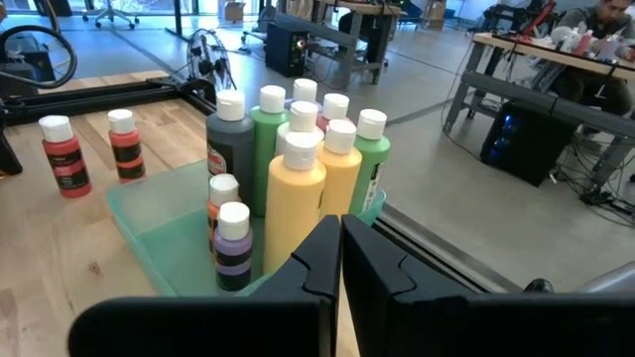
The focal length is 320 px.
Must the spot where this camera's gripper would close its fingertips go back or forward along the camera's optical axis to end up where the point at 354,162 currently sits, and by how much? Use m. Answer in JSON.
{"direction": "forward", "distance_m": 0.188}

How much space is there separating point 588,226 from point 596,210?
269 millimetres

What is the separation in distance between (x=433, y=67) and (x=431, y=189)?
3194 millimetres

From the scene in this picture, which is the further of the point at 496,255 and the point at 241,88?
the point at 241,88

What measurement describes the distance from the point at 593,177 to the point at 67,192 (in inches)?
117.12

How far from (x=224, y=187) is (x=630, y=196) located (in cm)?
310.5

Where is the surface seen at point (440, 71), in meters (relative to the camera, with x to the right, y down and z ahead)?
(1.764, -1.465, 4.544)

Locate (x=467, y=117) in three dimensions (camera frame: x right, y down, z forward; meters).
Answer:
(1.548, -0.587, 3.258)

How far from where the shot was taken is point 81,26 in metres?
3.93

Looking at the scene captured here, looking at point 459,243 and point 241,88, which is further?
point 241,88

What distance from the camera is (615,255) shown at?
1.81 metres

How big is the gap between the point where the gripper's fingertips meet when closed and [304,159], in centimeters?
15.4

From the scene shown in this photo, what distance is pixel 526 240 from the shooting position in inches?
71.69

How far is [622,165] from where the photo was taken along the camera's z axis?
8.124 feet

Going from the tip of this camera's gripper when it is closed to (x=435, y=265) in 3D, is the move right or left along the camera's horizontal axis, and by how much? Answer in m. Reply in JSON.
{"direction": "right", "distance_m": 0.127}

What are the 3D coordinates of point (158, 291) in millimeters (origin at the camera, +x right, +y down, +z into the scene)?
(-153, 113, 311)

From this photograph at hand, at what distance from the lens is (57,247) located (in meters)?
0.34

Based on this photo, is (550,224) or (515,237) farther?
(550,224)

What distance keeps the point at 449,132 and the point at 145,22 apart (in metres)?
4.25

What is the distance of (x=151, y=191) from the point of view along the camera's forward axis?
349 mm

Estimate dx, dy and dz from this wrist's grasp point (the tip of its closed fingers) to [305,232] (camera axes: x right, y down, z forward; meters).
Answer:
(-0.020, 0.034, 0.184)

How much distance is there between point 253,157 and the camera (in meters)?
0.35

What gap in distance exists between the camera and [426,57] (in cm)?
496.6

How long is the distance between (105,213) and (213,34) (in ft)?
8.14

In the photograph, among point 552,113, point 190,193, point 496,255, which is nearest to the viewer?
point 190,193

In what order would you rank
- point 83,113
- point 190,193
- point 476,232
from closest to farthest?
1. point 190,193
2. point 83,113
3. point 476,232

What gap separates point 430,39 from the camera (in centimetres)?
552.8
